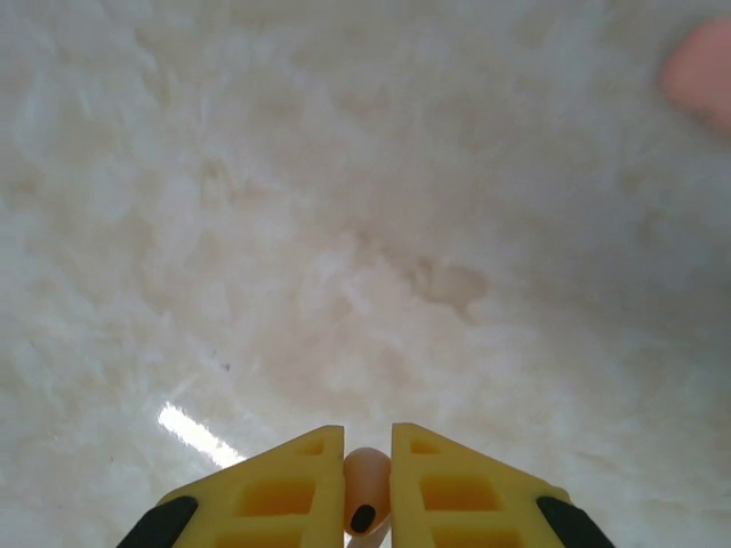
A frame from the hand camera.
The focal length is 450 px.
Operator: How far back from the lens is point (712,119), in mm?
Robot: 224 millimetres
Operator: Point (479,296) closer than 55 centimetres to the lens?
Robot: Yes
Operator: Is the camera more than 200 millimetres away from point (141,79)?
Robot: Yes
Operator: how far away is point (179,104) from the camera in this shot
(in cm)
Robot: 26.1 centimetres
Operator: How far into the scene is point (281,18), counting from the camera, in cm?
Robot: 26.1 centimetres
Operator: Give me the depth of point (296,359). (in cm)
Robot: 24.0 centimetres
